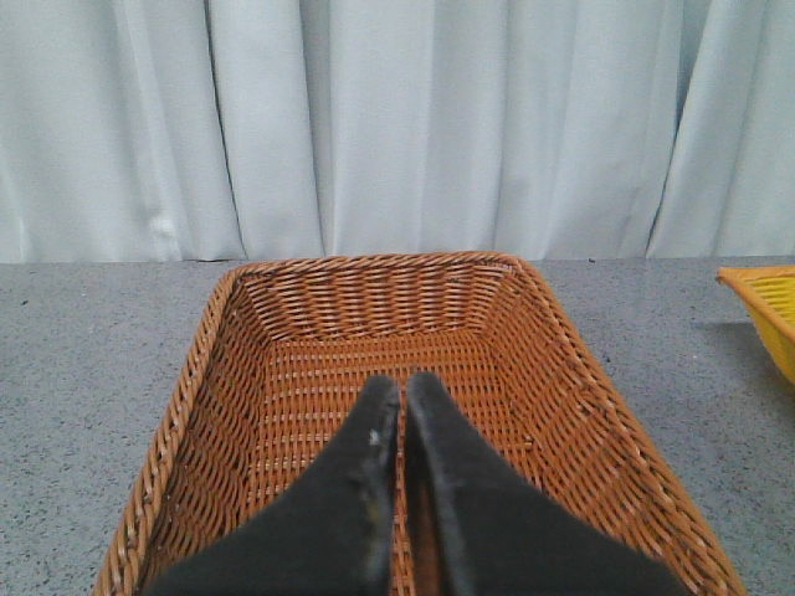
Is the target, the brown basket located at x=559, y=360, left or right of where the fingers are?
Right
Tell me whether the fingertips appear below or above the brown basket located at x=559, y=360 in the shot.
Below
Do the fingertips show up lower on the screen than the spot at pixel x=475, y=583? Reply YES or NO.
NO
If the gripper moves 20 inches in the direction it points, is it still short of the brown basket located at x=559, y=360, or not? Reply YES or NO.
NO
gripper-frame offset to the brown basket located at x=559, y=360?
4.1 inches right, then 4.4 inches down, then 9.3 inches forward
